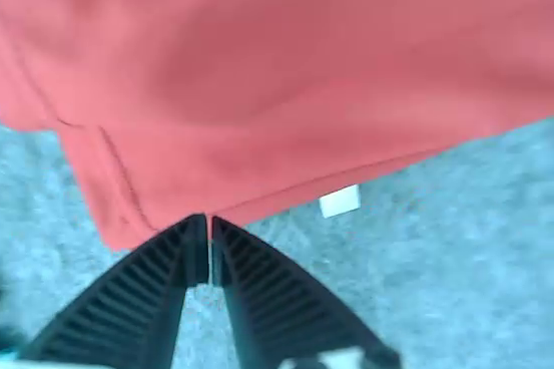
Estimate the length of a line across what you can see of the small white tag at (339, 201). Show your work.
Real size ≈ 1.6 cm
Endpoints: (321, 208), (360, 195)
Size in pixels = sqrt((360 - 321)^2 + (208 - 195)^2) = 41 px
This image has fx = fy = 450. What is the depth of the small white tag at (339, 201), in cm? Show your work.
Depth = focal length * real size / size in pixels = 450 * 1.6 / 41 = 17.6 cm
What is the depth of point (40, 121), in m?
0.176
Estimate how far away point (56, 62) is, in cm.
17.1
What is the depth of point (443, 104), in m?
0.174
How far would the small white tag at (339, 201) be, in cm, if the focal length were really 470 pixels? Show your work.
Depth = focal length * real size / size in pixels = 470 * 1.6 / 41 = 18.3 cm
